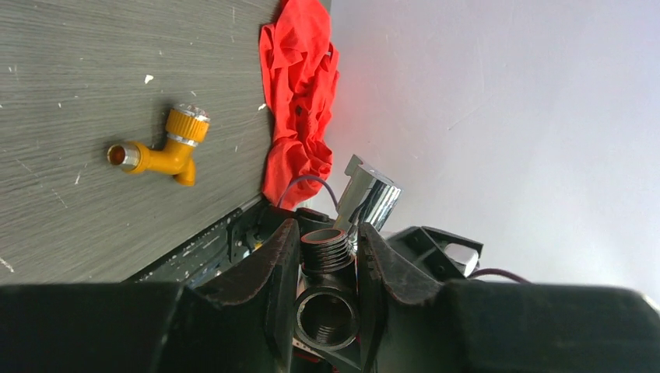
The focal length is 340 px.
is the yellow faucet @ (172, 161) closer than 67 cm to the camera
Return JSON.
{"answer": true}
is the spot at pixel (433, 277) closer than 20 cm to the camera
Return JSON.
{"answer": false}
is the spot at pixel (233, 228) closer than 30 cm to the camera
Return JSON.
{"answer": false}
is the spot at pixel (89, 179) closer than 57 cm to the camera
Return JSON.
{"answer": true}
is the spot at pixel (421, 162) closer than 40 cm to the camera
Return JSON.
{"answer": false}
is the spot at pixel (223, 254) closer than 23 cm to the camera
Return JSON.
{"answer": false}
